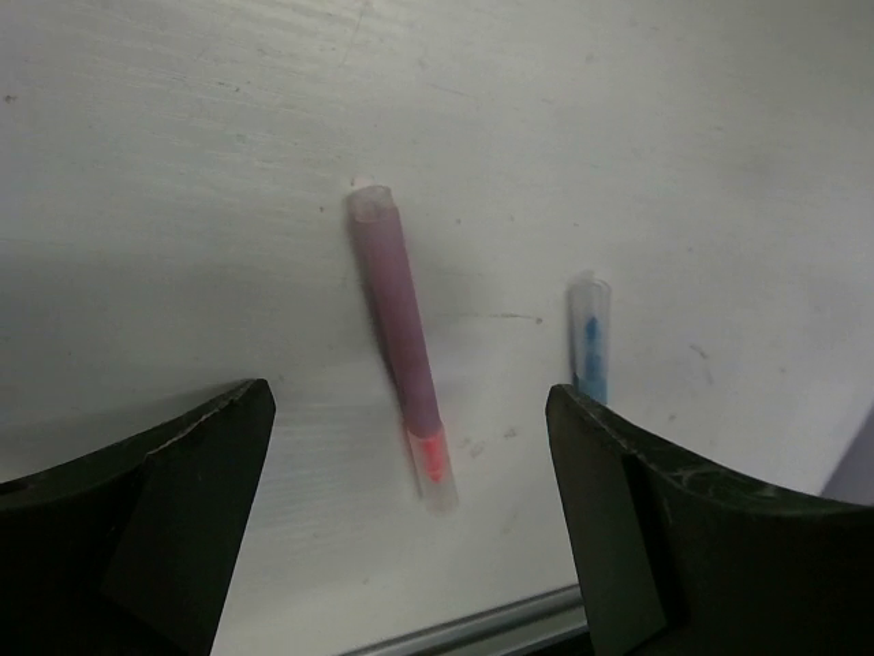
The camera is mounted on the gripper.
Query: am I lined up on the pink pen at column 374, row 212 to within 5 cm
(Y/N)
Result: Y
Query: How far must the jaws travel forward to reach the level of the pink pen in centimeters? Roughly is fine.
Result: 3 cm
